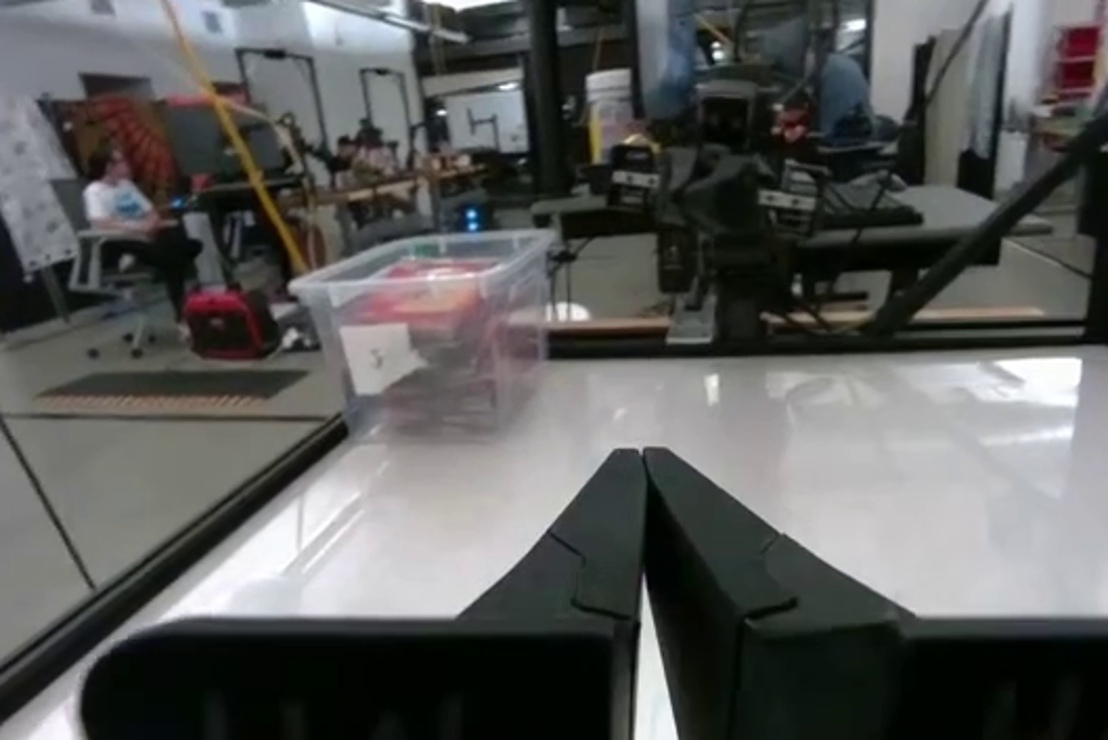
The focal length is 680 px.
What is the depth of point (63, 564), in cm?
208.2
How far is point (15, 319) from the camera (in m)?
4.587
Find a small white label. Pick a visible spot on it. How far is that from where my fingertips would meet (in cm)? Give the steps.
Where the fingertips would meet: at (648, 488), depth: about 11.0 cm
Small white label: at (386, 359), depth: about 57.2 cm
Forward = object depth - fingertip depth = 57.2 - 11.0 = 46.2 cm
Right of the fingertips: about -17.8 cm
Down from the fingertips: about -2.8 cm
Straight-line distance = sqrt(forward^2 + right^2 + down^2) = sqrt(46.2^2 + (-17.8)^2 + (-2.8)^2) = 49.6 cm
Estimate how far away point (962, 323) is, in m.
0.734
